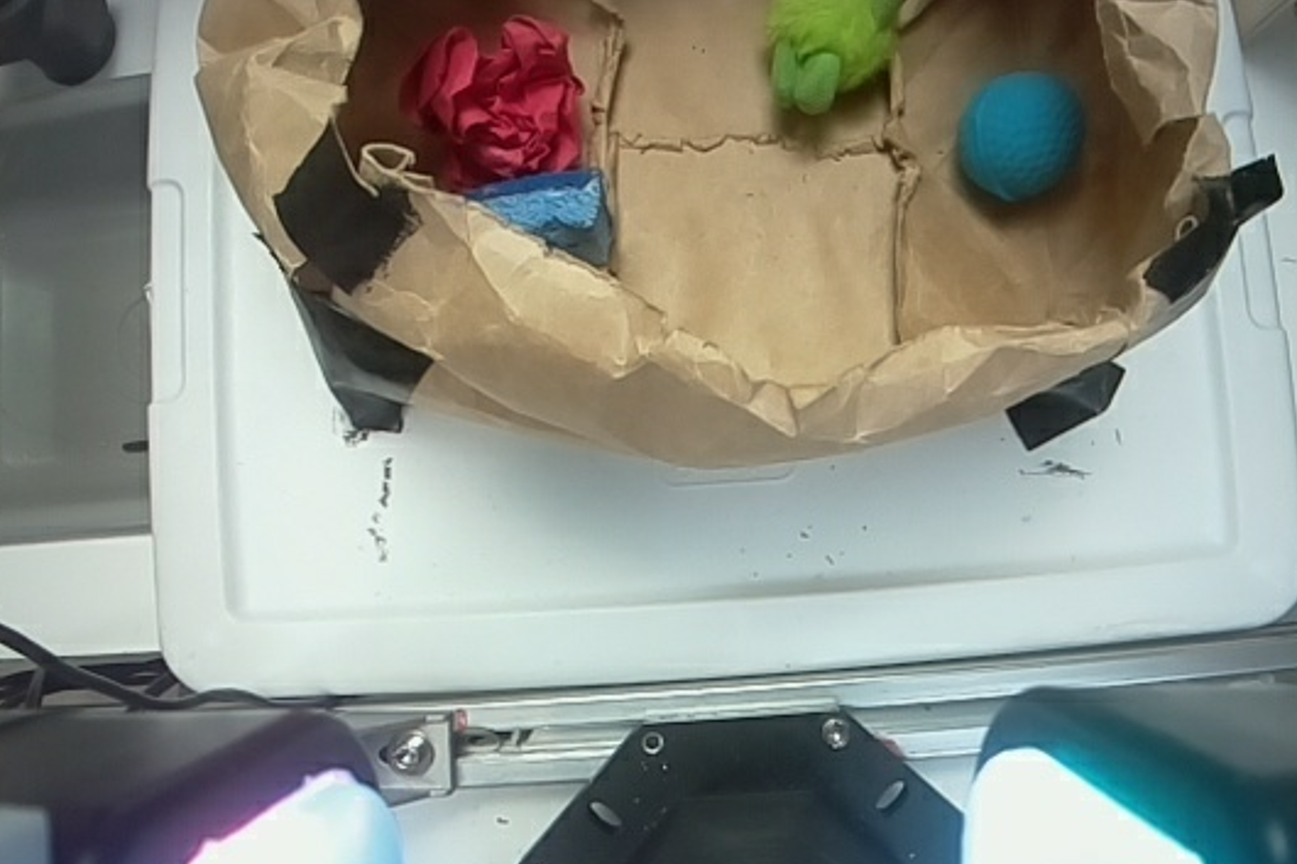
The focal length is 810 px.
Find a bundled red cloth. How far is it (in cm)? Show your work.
Location: (505, 106)
Edges: (409, 119), (582, 85)
Apparent span = √((582 - 409)² + (119 - 85)²) = 176 px
Actual span ≈ 5.9 cm
Distance from the camera = focal length · actual span / apparent span = 810 · 5.9 / 176 = 27.2 cm
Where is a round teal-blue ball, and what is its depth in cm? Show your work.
Location: (1021, 126)
Edges: (1021, 72), (1021, 199)
Apparent span = 199 - 72 = 127 px
Actual span ≈ 4.2 cm
Distance from the camera = focal length · actual span / apparent span = 810 · 4.2 / 127 = 26.8 cm
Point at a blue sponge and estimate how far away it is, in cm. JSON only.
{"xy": [559, 209], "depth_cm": 24.7}
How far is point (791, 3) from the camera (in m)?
0.27
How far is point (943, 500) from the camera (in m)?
0.28
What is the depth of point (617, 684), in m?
0.28
